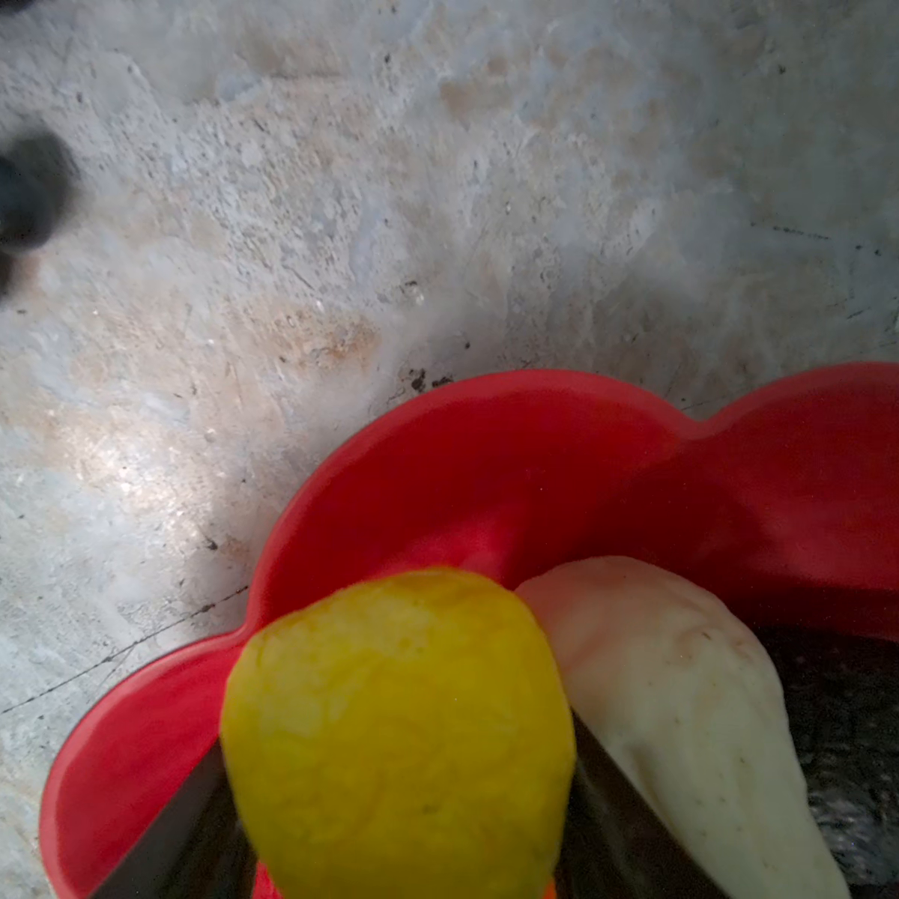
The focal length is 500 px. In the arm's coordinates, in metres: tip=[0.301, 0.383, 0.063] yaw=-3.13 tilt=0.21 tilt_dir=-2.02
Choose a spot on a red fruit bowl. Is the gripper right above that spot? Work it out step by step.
Red fruit bowl: pixel (857, 485)
Spot straight below the gripper: (378, 568)
Error right in the picture ≈ 0.103 m
Error up in the picture ≈ 0.037 m
Picture right, in the arm's axes = (cos(yaw), sin(yaw)) = (cos(-3.13), sin(-3.13)) = (-1.000, -0.012)
Picture up, in the arm's axes = (-sin(yaw), cos(yaw)) = (0.012, -1.000)
Move = error right × picture right + error up × picture up = 0.103 × (-1.000, -0.012) + 0.037 × (0.012, -1.000) = (-0.103, -0.038) m
Target = tip + move = (0.301, 0.383) + (-0.103, -0.038) = (0.198, 0.345) m
Distance to move = √((-0.103)² + (-0.038)²) = 0.110 m
Lined up (within 0.02 m)? 0.110 ≥ 0.02, so no
